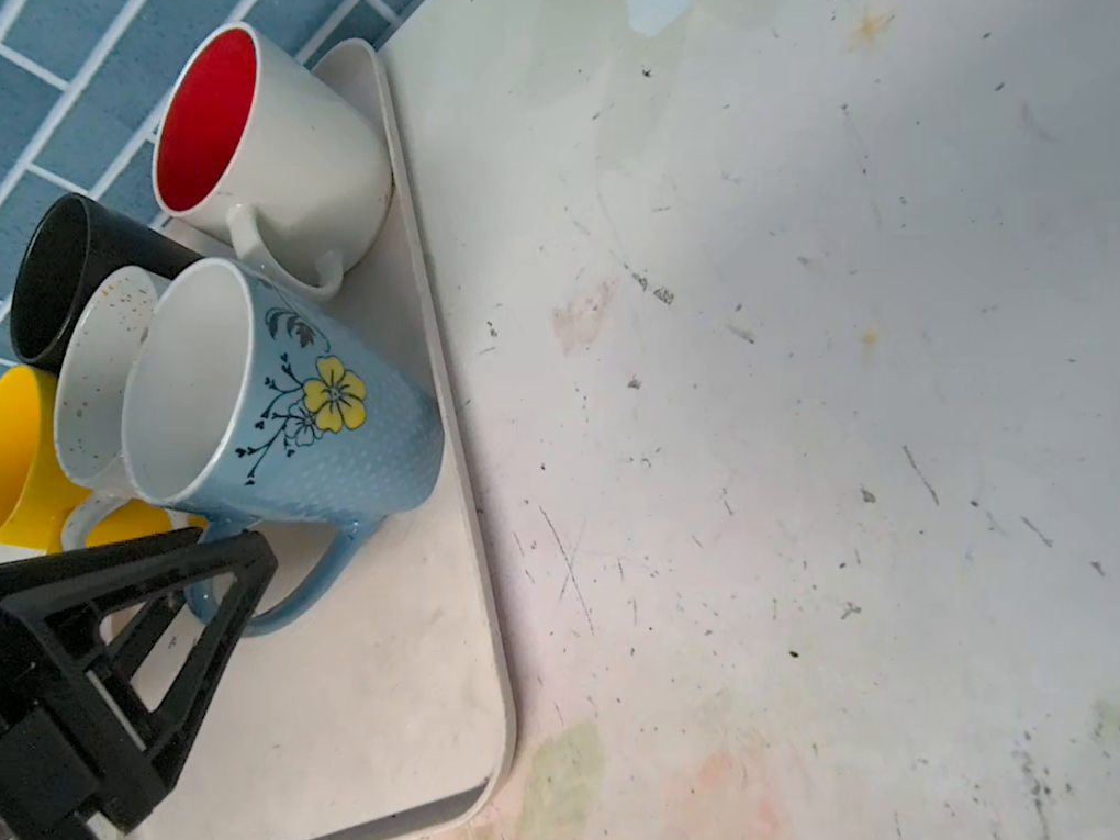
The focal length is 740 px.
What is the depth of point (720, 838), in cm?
22.8
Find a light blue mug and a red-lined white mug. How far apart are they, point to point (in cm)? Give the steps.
Light blue mug: at (272, 421), depth ≈ 23.8 cm
Red-lined white mug: at (272, 169), depth ≈ 32.0 cm
Difference across the image ≈ 11.4 cm
Depth difference = 32.0 − 23.8 = 8.2 cm
Distance = √(difference across the image² + depth difference²) = √(11.4² + 8.2²) = 14.0 cm
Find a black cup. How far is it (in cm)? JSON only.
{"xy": [104, 252], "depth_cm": 34.5}
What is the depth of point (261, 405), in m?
0.234
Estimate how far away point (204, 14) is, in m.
0.409
